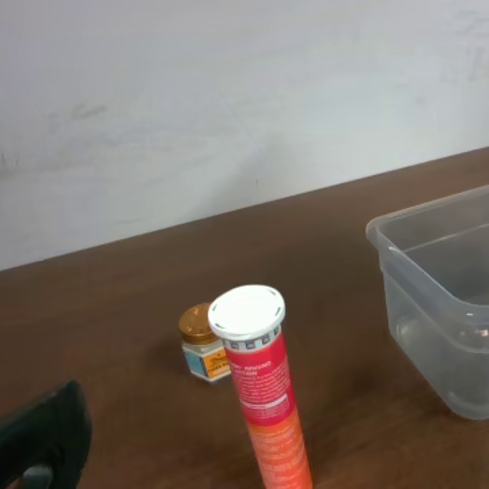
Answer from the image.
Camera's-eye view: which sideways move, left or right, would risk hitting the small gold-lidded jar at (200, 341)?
left

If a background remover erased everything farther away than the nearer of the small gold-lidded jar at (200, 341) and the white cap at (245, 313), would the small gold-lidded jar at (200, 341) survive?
no

